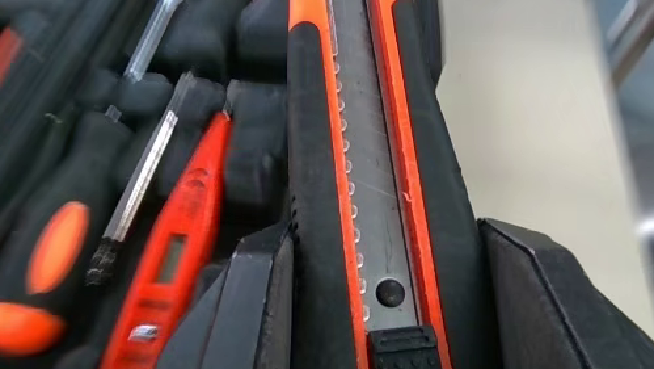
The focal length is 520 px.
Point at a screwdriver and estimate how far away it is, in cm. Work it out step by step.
Position in the image: (184, 233)
Opposite edges: (142, 255), (197, 276)
Size in the image = √((197 − 142)² + (276 − 255)²) = 59 px
Actual size ≈ 1.8 cm
Distance = focal length × actual size ÷ size in the image = 520 × 1.8 ÷ 59 = 15.9 cm
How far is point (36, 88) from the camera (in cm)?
19.0
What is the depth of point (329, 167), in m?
0.10
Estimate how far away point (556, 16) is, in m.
0.25
